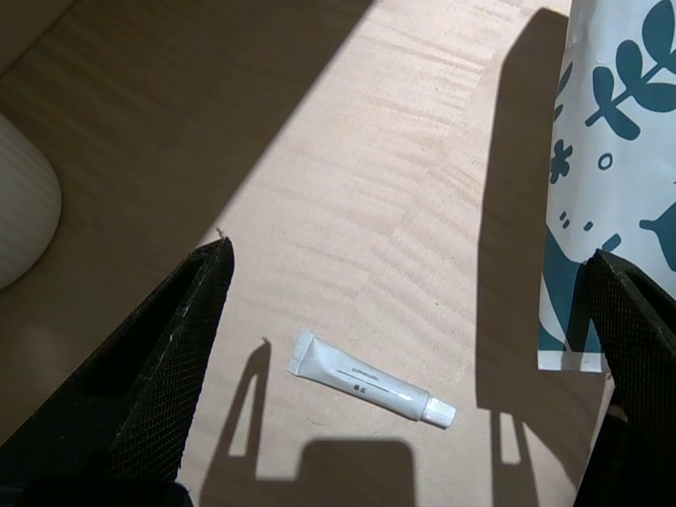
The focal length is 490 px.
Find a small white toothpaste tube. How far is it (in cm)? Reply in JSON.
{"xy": [371, 381], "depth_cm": 20.2}
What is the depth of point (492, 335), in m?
0.221
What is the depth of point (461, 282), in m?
0.228
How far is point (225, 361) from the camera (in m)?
0.211
